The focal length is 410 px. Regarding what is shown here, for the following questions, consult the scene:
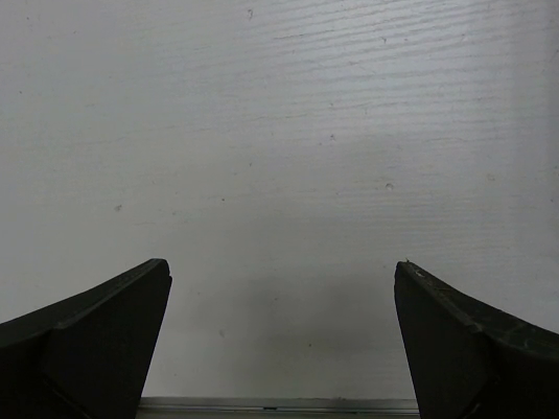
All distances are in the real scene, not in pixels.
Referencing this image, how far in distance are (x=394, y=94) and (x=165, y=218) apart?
0.155m

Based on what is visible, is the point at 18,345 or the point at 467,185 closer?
the point at 18,345

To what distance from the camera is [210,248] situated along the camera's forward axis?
25.6 centimetres

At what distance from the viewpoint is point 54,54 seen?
0.260 metres

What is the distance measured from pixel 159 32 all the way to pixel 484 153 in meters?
0.196

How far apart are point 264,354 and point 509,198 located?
172 millimetres

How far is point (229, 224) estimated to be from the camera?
0.252 m

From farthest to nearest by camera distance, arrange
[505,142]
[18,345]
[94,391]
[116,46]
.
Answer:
1. [116,46]
2. [505,142]
3. [94,391]
4. [18,345]

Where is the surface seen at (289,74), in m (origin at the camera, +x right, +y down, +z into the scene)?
(0.006, -0.075, 0.231)

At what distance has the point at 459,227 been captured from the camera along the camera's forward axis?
0.224 metres

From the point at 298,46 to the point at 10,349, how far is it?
0.202 m

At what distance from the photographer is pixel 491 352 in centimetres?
7.2

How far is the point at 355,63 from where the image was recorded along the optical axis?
223 mm

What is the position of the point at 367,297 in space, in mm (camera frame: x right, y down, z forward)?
(52, 52, 240)

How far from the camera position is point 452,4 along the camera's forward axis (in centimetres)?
20.9

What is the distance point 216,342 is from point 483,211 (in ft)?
0.592

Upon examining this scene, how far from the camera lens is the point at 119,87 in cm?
25.4

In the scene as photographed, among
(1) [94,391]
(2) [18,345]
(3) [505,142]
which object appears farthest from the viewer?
(3) [505,142]

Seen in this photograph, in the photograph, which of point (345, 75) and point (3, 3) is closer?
point (345, 75)

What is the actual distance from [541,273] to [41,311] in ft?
0.768

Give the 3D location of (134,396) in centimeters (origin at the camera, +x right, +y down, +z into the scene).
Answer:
(-4.3, 5.6, 12.1)

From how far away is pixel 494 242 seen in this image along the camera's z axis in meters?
0.221
